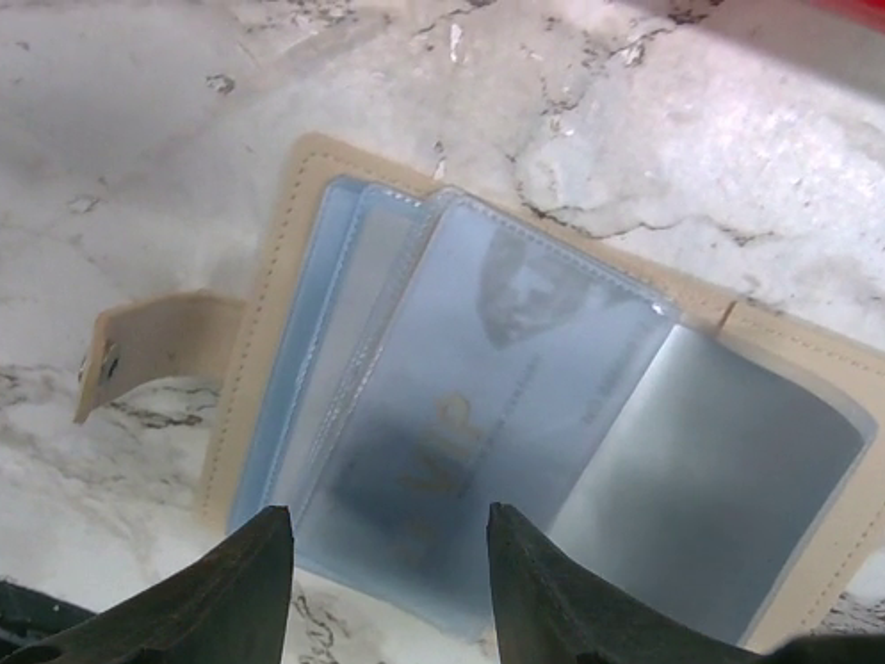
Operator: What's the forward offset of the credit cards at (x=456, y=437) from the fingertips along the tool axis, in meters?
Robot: 0.022 m.
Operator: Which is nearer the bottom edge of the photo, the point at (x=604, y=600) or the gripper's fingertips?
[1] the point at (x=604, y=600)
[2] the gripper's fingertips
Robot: [1]
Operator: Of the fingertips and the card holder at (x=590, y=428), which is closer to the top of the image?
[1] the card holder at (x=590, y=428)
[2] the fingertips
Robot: [1]
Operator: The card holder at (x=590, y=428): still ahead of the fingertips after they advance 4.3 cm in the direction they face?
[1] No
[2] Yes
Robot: [1]
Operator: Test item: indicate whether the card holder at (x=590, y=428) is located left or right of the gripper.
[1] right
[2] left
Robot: [1]
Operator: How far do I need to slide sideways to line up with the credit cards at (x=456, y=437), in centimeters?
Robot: Right: 1.6 cm.
